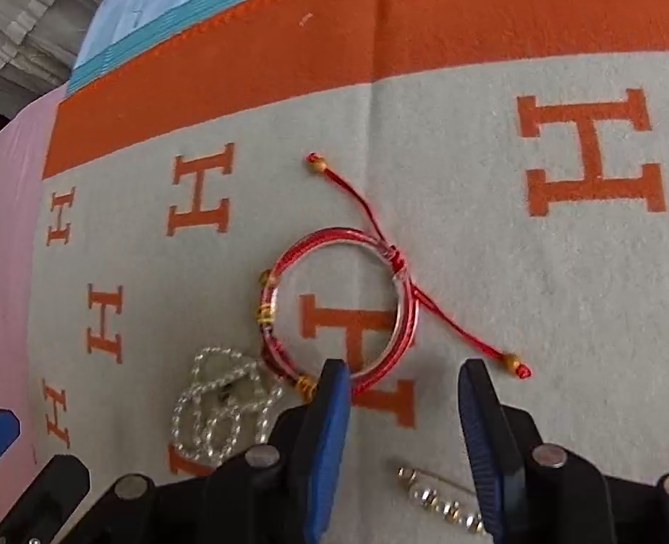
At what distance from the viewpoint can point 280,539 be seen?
0.228ft

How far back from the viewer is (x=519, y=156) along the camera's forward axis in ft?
0.43

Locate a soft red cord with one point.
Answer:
(372, 207)

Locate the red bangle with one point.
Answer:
(341, 307)

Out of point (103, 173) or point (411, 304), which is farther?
point (103, 173)

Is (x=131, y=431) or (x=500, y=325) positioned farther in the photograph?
(x=131, y=431)

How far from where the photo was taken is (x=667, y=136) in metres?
0.11

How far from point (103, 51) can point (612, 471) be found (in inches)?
17.05

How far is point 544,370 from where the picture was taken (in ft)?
0.40

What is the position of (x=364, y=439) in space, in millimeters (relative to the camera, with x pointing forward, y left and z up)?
(149, -9, -60)

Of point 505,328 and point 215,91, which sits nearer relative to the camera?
point 505,328

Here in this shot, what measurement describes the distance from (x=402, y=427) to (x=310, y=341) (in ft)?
0.15

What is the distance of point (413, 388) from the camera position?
143 millimetres

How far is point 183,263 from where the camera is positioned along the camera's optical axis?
0.680ft

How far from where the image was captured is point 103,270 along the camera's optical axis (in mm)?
249

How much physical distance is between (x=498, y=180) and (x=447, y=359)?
6.1cm

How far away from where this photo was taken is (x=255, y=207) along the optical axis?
187mm

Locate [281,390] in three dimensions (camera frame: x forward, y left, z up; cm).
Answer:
(16.8, 2.1, -4.6)

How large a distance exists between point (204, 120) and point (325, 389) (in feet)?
0.54
